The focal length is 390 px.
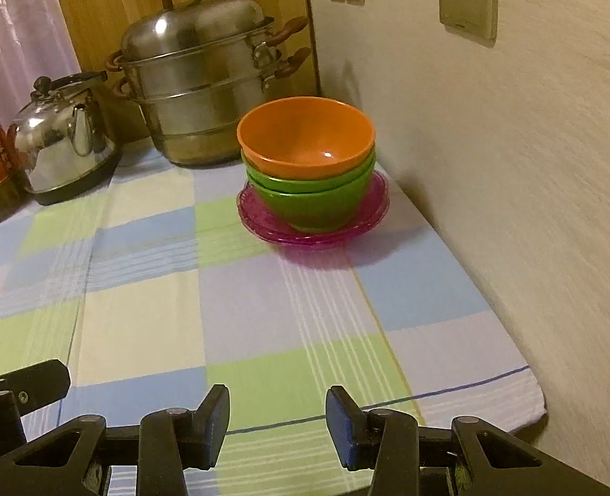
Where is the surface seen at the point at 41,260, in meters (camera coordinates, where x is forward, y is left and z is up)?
(0.544, 0.430, -0.007)

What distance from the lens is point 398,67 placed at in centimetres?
47.4

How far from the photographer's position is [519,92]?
10.71 inches

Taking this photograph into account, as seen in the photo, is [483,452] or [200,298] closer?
[483,452]

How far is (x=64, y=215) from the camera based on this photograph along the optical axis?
63.8 cm

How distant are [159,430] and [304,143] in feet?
1.478

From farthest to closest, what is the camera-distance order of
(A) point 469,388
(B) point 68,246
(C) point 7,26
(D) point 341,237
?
1. (C) point 7,26
2. (B) point 68,246
3. (D) point 341,237
4. (A) point 469,388

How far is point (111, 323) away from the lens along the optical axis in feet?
1.380

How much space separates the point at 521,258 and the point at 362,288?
0.172 m

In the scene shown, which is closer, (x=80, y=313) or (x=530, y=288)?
(x=530, y=288)

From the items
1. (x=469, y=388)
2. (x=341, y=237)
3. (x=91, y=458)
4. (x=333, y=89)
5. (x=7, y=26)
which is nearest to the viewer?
(x=91, y=458)

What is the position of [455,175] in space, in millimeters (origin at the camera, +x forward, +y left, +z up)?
(416, -168, 84)

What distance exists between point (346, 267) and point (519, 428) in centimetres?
25.4

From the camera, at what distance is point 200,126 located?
0.616 metres

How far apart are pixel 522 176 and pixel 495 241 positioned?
84 millimetres

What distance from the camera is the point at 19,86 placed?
132.3 centimetres

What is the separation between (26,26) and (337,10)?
146.5cm

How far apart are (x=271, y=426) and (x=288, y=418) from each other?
0.017 m

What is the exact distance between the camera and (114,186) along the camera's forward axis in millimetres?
682

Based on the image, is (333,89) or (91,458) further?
(333,89)

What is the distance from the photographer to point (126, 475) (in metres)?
0.272

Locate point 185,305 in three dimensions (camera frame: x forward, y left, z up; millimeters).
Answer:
(428, 135, -64)

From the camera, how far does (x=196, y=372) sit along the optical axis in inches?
14.13
